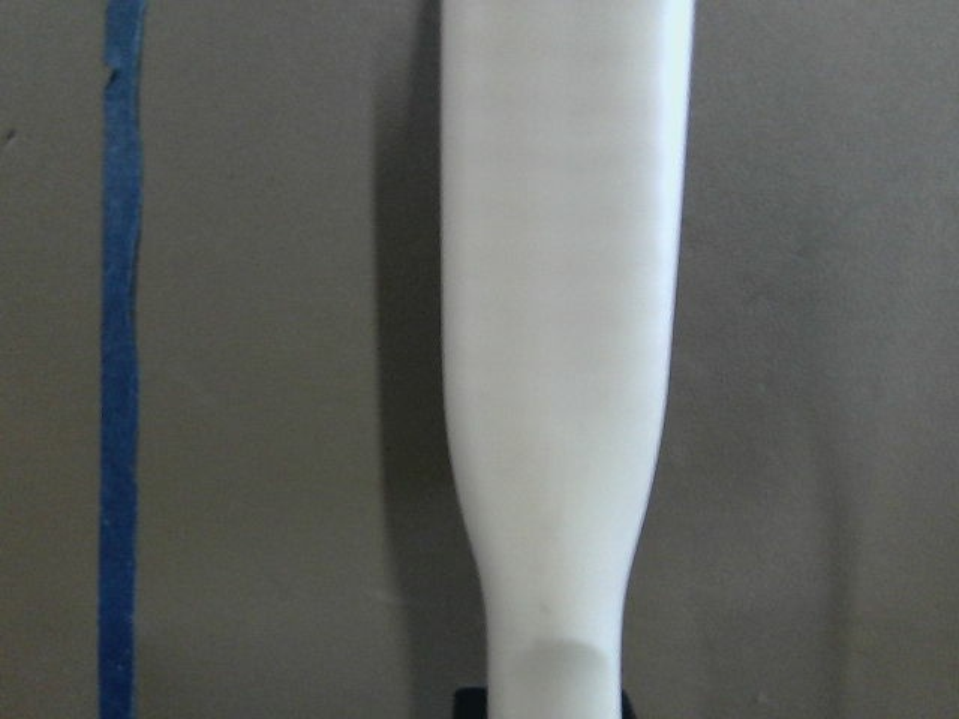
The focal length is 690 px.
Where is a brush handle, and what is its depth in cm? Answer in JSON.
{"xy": [564, 90], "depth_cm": 12.0}
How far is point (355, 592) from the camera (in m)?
0.181
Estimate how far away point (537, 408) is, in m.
0.120
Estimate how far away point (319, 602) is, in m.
0.181
